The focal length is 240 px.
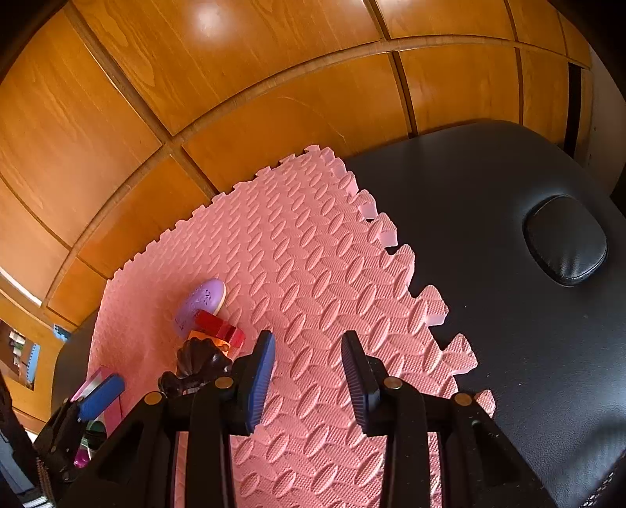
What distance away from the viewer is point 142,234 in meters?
0.408

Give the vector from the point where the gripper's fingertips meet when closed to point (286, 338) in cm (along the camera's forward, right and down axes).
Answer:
(6.8, -1.9, 1.9)

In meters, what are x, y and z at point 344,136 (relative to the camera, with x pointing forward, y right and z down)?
(0.366, 0.063, -0.235)

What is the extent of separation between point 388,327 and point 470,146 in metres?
0.309

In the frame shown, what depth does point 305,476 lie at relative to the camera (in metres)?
0.127

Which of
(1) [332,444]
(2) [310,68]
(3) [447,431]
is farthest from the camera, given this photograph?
(2) [310,68]

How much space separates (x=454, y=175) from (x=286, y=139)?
263 mm

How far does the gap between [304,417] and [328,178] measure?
10.66 inches

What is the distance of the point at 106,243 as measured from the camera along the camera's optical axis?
38.9cm

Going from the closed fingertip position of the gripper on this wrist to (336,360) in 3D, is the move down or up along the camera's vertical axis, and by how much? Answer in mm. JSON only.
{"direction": "down", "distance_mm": 29}

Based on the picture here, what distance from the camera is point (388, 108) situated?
331mm

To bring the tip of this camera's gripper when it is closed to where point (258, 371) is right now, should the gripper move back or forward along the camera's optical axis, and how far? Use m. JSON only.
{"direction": "back", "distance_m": 0.042}

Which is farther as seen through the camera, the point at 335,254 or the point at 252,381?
the point at 335,254

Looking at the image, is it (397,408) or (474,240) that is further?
(474,240)

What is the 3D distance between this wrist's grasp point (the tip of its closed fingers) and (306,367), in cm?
6.1

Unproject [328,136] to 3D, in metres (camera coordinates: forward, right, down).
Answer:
(0.361, 0.034, -0.231)

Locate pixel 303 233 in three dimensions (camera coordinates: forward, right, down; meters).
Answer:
(0.258, -0.005, -0.042)

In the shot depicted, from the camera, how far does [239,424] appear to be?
0.062 meters

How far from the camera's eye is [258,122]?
1.047 ft

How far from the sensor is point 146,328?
281mm

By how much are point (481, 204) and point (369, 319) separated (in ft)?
0.581

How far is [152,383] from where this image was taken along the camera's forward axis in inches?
8.83

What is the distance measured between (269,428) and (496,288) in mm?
212

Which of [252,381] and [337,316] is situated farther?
[337,316]

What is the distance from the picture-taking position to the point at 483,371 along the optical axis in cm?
12.3

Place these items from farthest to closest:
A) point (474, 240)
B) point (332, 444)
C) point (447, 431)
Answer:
1. point (474, 240)
2. point (332, 444)
3. point (447, 431)

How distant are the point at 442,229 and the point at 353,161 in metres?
0.190
